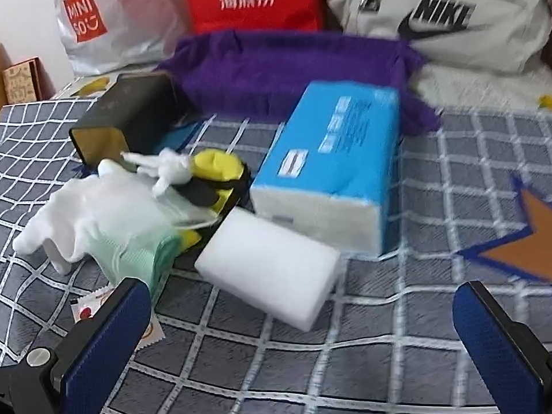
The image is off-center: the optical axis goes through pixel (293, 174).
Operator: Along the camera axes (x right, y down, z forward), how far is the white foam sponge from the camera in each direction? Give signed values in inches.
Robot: (-0.6, 2.1, 8.2)
